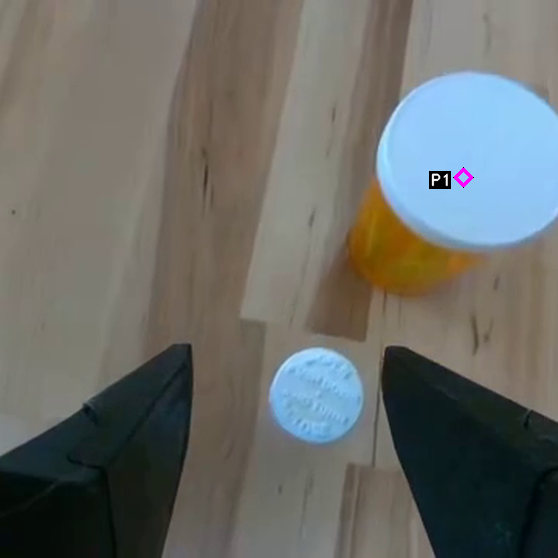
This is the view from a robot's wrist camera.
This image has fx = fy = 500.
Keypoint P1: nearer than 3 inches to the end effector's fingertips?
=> Yes.
